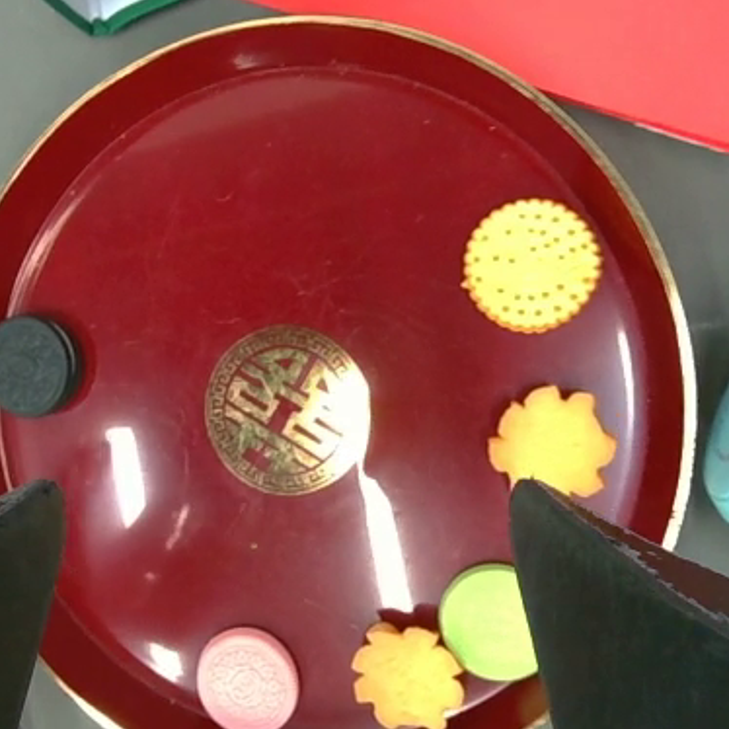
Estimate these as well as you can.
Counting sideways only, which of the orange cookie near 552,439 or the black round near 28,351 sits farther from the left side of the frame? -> the orange cookie
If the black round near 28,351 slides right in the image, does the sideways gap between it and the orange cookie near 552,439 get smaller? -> yes
